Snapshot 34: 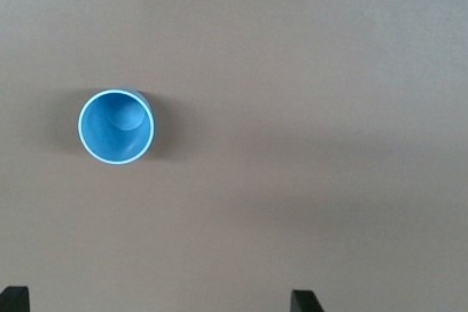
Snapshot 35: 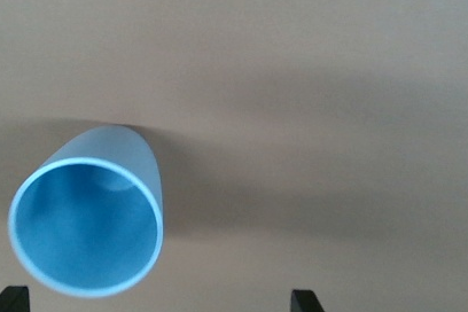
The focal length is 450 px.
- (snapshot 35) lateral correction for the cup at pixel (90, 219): left
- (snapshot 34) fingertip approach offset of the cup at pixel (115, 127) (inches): 15.7
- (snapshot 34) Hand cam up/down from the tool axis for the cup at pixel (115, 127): up
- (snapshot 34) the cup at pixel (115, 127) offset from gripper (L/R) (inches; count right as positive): -3.3
